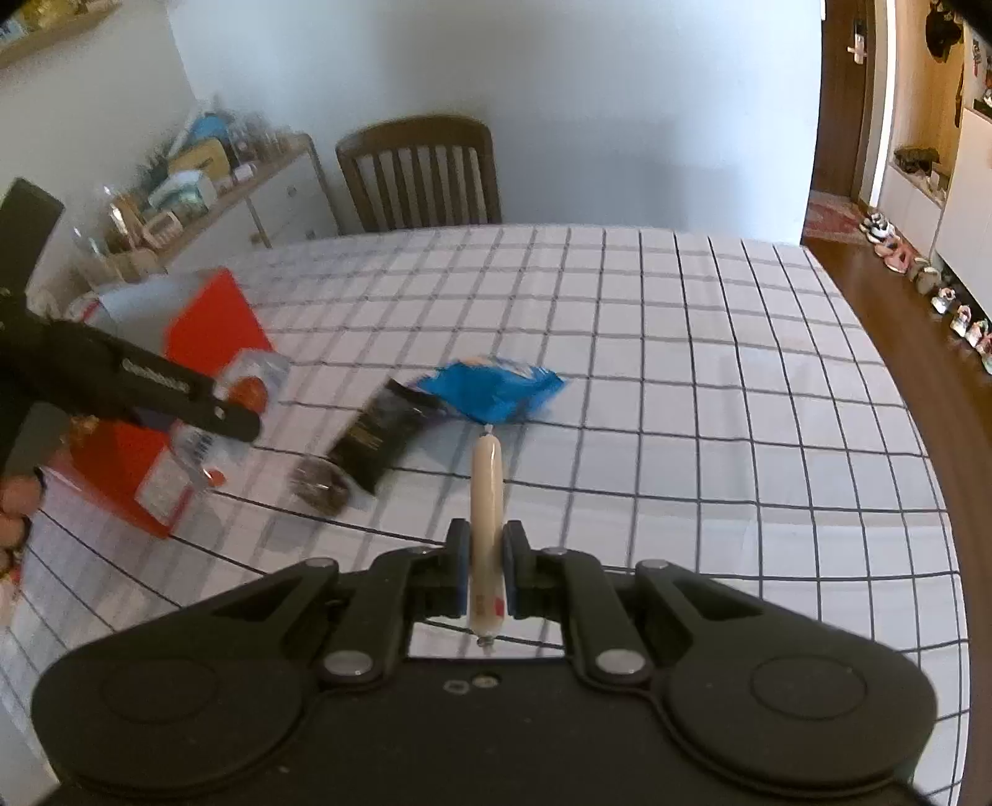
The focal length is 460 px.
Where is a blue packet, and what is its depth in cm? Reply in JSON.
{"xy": [490, 390], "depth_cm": 27.4}
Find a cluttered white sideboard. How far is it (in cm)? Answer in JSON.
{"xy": [284, 205], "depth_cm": 94.7}
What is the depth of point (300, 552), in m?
0.265
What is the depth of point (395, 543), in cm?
26.1
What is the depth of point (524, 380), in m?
0.278
